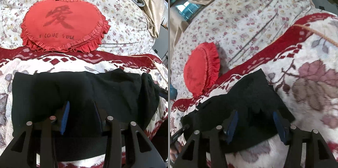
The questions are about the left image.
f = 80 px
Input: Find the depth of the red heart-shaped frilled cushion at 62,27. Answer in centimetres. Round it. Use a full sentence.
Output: Looking through the camera, the red heart-shaped frilled cushion at 62,27 is about 23 centimetres away.
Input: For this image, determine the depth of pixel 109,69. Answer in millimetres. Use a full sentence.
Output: The range from the camera to pixel 109,69 is 264 millimetres.
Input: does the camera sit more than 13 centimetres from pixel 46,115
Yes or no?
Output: No
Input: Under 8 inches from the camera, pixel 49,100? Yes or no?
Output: Yes
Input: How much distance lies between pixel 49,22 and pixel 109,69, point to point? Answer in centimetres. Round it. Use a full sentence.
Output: From pixel 49,22 to pixel 109,69 it is 29 centimetres.
